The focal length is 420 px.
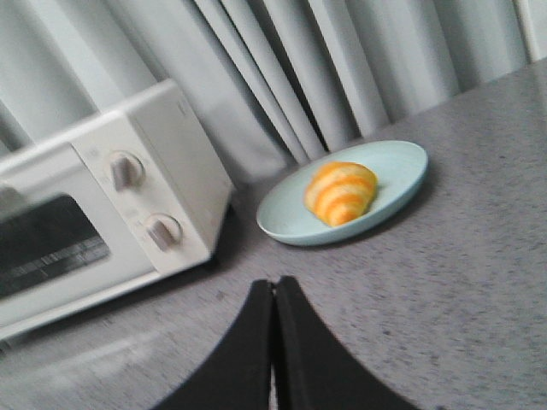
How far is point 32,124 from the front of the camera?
0.664 metres

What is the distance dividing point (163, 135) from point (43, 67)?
338mm

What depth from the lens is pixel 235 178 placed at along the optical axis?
74.1cm

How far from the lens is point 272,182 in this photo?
0.654 meters

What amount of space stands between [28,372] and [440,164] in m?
0.500

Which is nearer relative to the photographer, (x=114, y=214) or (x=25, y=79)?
(x=114, y=214)

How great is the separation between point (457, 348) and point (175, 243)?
0.287 meters

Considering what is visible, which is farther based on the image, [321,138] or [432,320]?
[321,138]

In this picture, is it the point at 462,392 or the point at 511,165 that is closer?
the point at 462,392

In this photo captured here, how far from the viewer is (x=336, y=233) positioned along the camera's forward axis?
39.3cm

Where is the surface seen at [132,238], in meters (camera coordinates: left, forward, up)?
(0.153, 0.443, -0.045)

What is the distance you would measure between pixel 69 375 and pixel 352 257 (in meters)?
0.299

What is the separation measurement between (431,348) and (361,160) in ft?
1.036

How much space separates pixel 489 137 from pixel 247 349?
470mm

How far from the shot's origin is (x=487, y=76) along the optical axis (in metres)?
0.647

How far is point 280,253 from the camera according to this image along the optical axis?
44.7cm

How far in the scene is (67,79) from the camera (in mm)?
668

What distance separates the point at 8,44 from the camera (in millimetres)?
623

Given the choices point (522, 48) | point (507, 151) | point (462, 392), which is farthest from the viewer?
point (522, 48)

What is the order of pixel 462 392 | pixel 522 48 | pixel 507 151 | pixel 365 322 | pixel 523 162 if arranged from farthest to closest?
1. pixel 522 48
2. pixel 507 151
3. pixel 523 162
4. pixel 365 322
5. pixel 462 392

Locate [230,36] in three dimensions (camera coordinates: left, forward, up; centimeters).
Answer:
(7.0, 62.9, 23.9)

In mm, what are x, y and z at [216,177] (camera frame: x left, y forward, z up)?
(81, 564, 25)

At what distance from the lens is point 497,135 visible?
0.466 meters
